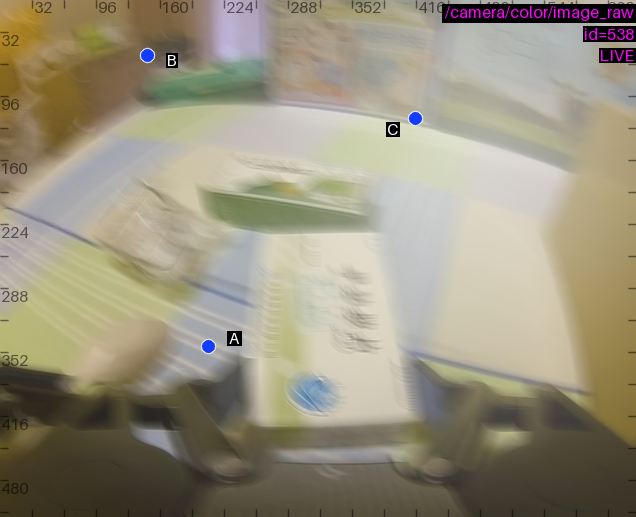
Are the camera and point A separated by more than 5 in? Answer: Yes.
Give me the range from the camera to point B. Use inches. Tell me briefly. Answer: 41.2 in from the camera.
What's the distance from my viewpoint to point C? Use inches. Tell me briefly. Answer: 15.9 in from the camera.
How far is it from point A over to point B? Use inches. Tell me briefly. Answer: My estimate is 52.1 in.
